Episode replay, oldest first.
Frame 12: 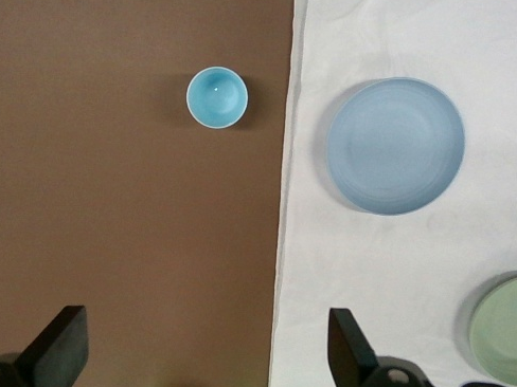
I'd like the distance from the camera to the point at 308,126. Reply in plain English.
Looks like 602 mm.

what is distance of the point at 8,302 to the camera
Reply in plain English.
About 654 mm.

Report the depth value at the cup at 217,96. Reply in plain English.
Its depth is about 567 mm.

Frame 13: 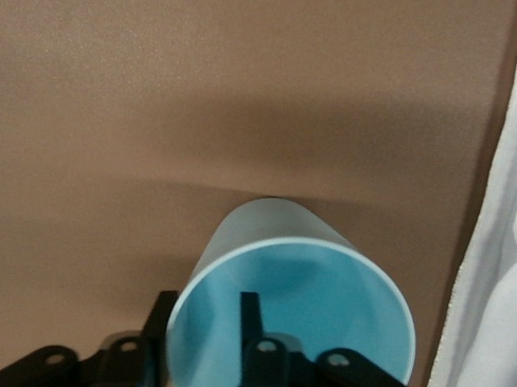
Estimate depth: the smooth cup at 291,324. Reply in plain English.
It's about 192 mm away.

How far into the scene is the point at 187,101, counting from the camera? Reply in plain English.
It's roughly 185 mm from the lens.

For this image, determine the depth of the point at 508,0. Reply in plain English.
183 mm from the camera.

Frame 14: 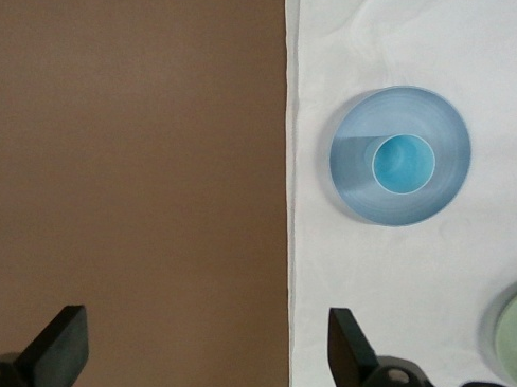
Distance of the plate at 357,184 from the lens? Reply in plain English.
Somewhere near 604 mm.

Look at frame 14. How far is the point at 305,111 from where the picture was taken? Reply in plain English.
The camera is 587 mm from the point at 305,111.

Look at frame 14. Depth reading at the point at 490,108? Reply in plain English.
Close to 595 mm.

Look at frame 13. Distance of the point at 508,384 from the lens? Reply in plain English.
I'd estimate 231 mm.

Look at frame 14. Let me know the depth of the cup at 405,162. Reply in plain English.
It's roughly 598 mm from the lens.

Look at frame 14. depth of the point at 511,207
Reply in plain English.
It's about 627 mm away.

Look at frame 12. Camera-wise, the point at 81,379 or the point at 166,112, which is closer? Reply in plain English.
The point at 166,112 sits closer.

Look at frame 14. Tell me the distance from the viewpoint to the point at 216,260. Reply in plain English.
Depth: 634 mm.

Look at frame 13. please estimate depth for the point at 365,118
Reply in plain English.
Close to 192 mm.

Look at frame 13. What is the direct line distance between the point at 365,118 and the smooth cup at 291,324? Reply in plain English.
About 101 mm apart.

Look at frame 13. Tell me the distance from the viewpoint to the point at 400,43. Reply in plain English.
The camera is 185 mm from the point at 400,43.

